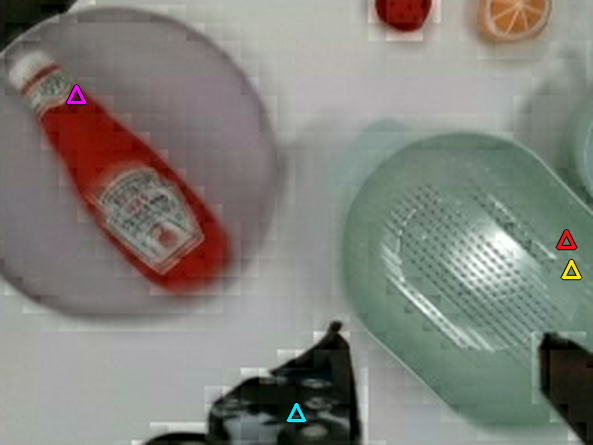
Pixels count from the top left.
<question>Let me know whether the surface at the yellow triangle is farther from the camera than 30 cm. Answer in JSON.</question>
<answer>{"estimate": true}</answer>
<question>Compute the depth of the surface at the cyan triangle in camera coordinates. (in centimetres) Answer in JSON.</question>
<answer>{"estimate_cm": 11.8}</answer>
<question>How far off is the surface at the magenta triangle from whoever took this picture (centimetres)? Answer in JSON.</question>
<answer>{"estimate_cm": 54.4}</answer>
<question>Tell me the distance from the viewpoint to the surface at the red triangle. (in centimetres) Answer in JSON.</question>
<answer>{"estimate_cm": 53.8}</answer>
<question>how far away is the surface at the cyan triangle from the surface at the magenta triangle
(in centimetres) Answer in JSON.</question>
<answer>{"estimate_cm": 47.6}</answer>
